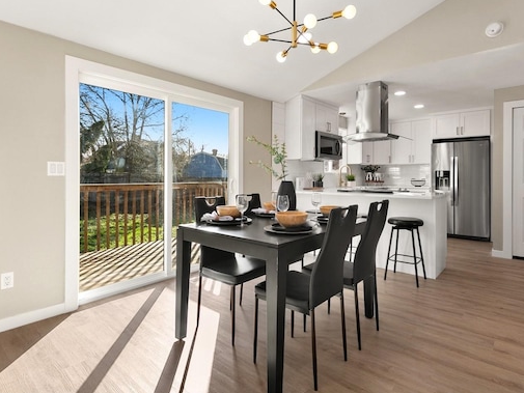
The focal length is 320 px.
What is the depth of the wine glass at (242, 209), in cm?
219.2
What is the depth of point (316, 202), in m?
2.379
